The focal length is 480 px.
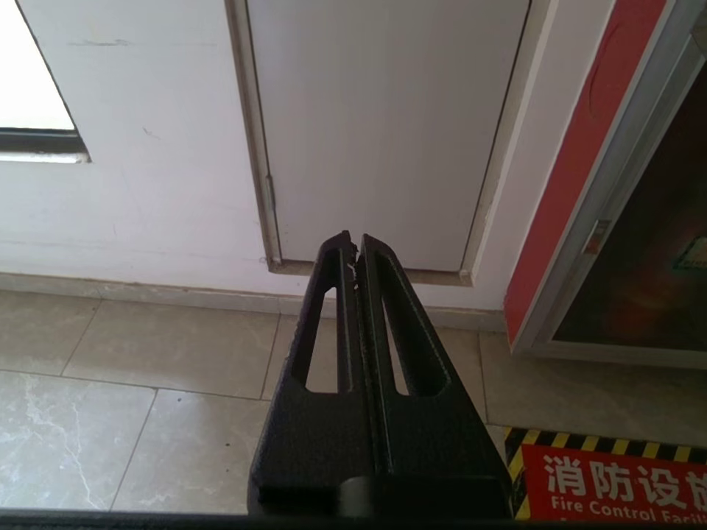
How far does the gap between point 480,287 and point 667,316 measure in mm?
419

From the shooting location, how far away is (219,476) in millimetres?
1147

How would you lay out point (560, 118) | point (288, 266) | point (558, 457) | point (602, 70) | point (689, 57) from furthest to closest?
point (288, 266)
point (558, 457)
point (560, 118)
point (602, 70)
point (689, 57)

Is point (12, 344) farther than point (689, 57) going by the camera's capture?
Yes

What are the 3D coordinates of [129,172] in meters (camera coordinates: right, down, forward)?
(-0.551, -0.229, 1.137)

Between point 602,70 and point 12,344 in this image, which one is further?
point 12,344

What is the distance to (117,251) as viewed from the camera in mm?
1347

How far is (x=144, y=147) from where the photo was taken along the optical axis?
108.0 centimetres

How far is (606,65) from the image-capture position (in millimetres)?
836

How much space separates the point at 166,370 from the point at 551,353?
102.9 cm

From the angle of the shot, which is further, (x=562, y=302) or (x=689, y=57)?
(x=562, y=302)

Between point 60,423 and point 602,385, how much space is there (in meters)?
1.460

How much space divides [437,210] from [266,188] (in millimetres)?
427

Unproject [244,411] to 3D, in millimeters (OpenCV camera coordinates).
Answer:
(-292, 391, 1260)

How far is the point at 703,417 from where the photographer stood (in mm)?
1279

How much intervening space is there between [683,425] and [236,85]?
1.346m

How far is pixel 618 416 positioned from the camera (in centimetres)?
127.7

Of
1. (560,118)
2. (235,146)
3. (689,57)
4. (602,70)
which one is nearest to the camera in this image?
(689,57)

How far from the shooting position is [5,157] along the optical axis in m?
1.128

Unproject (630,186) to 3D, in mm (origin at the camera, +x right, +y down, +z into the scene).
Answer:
(468, -133, 853)

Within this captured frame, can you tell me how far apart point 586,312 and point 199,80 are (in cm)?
97.2

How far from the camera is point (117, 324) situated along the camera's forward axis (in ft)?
4.685

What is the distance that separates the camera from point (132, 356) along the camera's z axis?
4.452 feet
